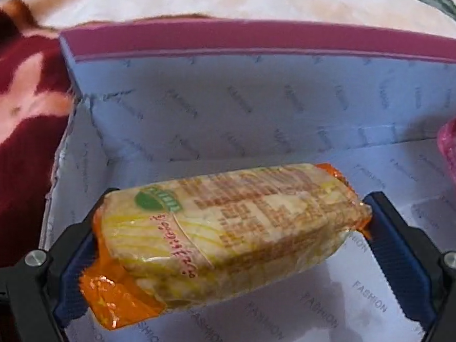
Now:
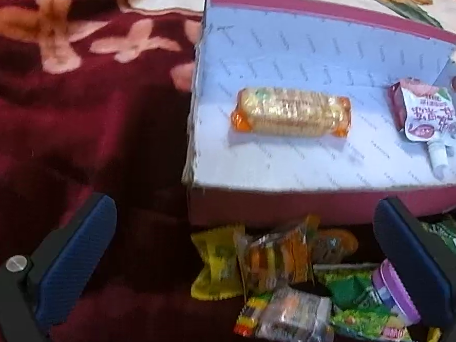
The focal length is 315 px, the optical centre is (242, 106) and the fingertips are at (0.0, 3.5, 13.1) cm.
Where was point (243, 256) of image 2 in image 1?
out of view
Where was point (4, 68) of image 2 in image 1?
out of view
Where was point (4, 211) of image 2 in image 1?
out of view
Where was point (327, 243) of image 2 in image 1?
out of view
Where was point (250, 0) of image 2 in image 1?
[160, 42]
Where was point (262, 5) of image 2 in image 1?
[185, 47]
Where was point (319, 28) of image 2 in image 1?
[311, 71]
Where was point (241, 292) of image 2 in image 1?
out of view
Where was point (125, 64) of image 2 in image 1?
out of view
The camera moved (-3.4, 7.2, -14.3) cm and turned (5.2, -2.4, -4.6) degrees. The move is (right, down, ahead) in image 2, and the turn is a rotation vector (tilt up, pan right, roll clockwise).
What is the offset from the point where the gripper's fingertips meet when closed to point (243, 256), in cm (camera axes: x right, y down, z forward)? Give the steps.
In image 1: out of view, so can't triangulate
Depth by eye: about 17.1 cm
Right of the camera: about 0.0 cm
Down from the camera: about 8.9 cm
From the fingertips = (right, down, depth) - fingertips = (0.0, 8.9, 17.1) - (0.0, 3.5, 13.1) = (0.0, 5.4, 4.0) cm
If I closed now, would that point be between the fingertips? no
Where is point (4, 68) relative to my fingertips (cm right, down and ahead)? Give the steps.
In image 1: out of view, so can't triangulate
Depth by eye: about 23.3 cm
Right of the camera: about -22.5 cm
Down from the camera: about -3.6 cm
From the fingertips = (right, down, depth) - fingertips = (-22.5, -3.6, 23.3) - (0.0, 3.5, 13.1) = (-22.5, -7.1, 10.2) cm
If I closed now, would that point be between the fingertips? no
